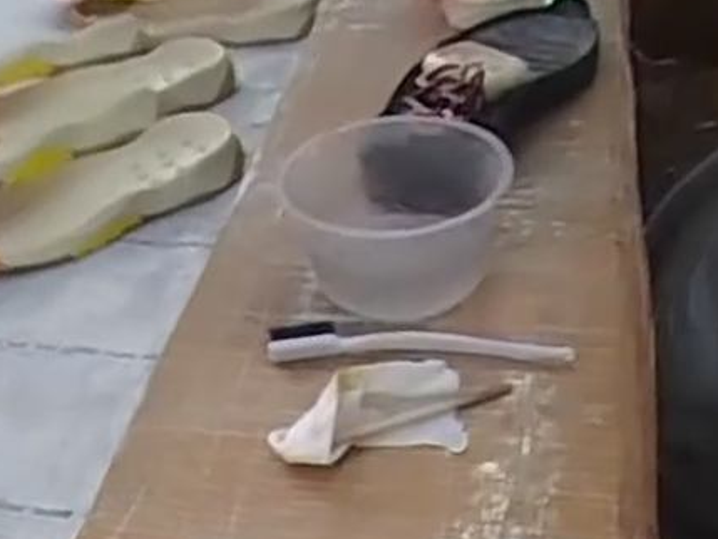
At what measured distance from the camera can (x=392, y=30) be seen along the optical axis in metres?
1.01

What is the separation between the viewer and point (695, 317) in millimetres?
1238

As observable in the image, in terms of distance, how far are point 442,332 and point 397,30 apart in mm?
443

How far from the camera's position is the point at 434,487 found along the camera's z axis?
563 millimetres

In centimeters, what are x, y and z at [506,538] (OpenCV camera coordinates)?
(6.9, 12.6, 53.7)

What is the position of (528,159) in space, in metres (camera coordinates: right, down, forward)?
(0.121, -0.078, 0.804)

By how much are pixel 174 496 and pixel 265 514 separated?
0.155 feet

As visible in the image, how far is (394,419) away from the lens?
59.5cm

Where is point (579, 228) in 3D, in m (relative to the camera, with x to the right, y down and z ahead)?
(0.146, -0.027, 0.743)

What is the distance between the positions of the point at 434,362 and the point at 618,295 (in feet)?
0.46

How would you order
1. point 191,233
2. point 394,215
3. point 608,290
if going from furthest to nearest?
point 191,233
point 394,215
point 608,290

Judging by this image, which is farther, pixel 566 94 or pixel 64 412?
pixel 566 94

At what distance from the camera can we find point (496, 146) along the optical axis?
691mm

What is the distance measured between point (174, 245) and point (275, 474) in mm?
296

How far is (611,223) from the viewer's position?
2.455ft

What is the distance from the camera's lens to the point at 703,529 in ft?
3.94

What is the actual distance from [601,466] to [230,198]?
0.40 m

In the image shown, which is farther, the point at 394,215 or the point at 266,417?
the point at 394,215

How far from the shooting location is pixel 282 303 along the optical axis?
705 millimetres

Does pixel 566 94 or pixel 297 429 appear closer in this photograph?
pixel 297 429

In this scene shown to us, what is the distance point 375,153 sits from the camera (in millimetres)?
728

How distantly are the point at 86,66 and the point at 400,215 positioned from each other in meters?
0.43

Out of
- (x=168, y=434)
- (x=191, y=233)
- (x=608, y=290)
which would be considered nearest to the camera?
(x=168, y=434)
